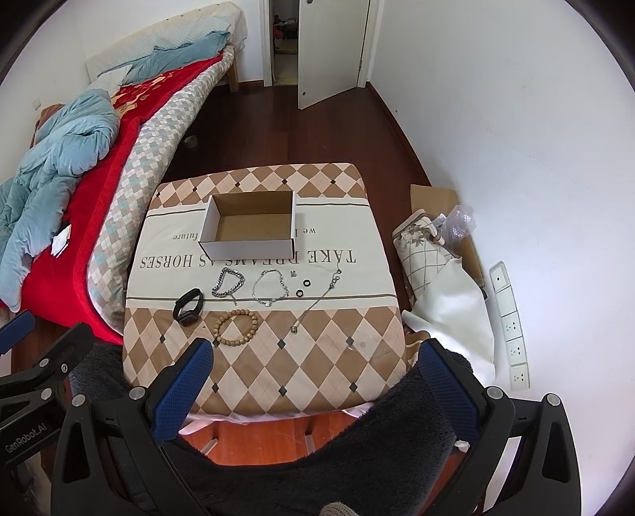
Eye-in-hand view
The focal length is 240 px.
How far are the open cardboard box at pixel column 250, row 229 and the white power strip at pixel column 510, row 322 from each other?
Answer: About 0.847m apart.
How far are the cloth-covered table at pixel column 302, row 357 and the black wristband at pixel column 189, row 306 from each other?
Answer: About 0.238m apart.
How far are the spot at pixel column 257, row 460 and the spot at pixel column 368, row 144 from each other?
Answer: About 1.709m apart.
How far are the spot at pixel column 332, row 318 and the spot at pixel column 162, row 247 from each other?
Answer: About 0.413m apart.
How far are the spot at pixel column 142, row 301 and the spot at pixel column 112, row 201 from each other?
Answer: About 0.364m apart.
Judging by depth only, is the white power strip at pixel column 510, row 322 nearer to the viewer than the open cardboard box at pixel column 250, row 229? (Y/N)
Answer: N
